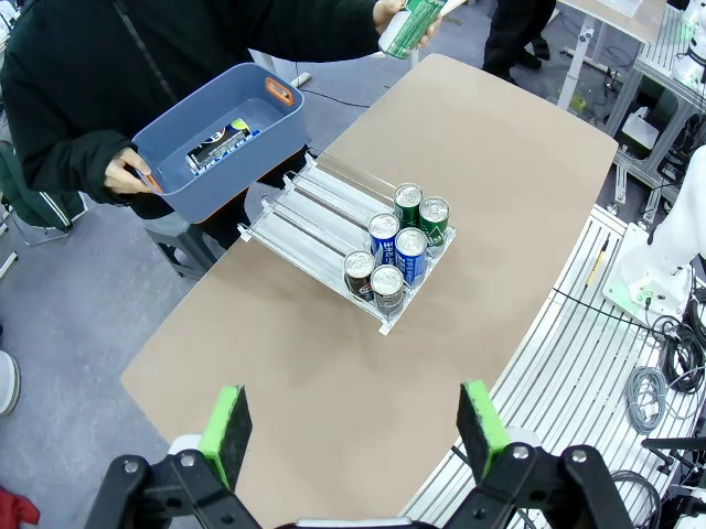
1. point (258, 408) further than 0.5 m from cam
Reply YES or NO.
YES
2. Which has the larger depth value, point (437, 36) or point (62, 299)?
point (437, 36)
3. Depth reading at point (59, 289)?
1.91 m
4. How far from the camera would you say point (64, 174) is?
0.59 m
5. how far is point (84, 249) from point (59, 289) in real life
0.29 m
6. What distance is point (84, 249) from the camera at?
2.01 m
